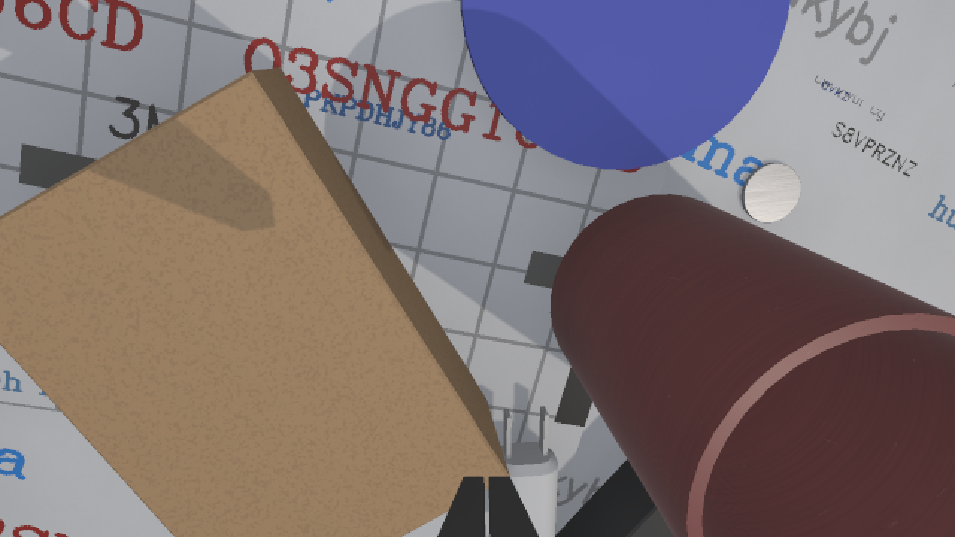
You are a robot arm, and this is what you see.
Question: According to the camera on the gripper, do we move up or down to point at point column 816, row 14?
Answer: Up.

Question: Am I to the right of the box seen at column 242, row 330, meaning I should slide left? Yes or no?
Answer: Yes.

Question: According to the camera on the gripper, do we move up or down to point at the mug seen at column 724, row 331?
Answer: Up.

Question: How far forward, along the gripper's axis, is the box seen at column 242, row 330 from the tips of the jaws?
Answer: 58 mm.

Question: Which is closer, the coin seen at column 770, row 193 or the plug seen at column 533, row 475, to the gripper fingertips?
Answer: The plug.

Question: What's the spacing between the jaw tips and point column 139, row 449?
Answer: 107 mm.

